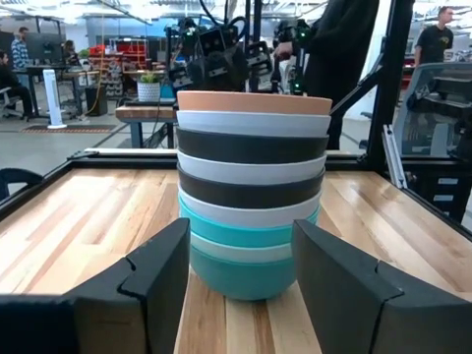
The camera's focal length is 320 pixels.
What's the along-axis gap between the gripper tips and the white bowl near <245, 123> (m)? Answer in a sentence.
Along the gripper's pointing direction, the white bowl near <245, 123> lies ahead of the fingertips by 0.15m.
